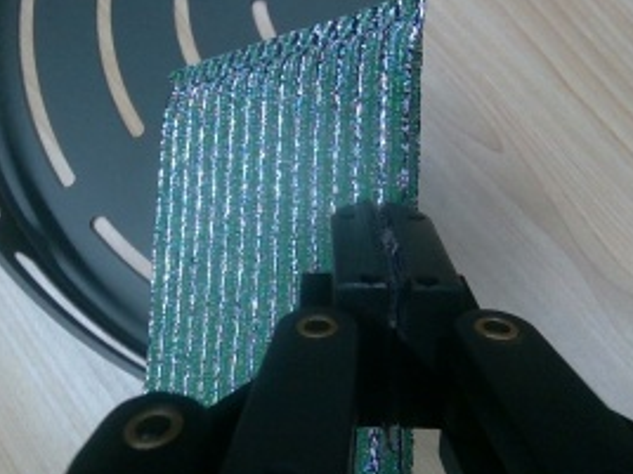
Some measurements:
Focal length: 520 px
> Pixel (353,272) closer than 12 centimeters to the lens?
Yes.
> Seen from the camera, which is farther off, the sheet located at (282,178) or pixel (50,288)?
Pixel (50,288).
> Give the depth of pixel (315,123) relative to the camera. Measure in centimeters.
13.7 centimeters.
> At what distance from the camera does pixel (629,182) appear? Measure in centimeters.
24.1 centimeters.
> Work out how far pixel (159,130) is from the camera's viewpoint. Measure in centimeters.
25.1 centimeters.
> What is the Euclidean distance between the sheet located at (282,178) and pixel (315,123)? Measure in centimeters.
1.8 centimeters.
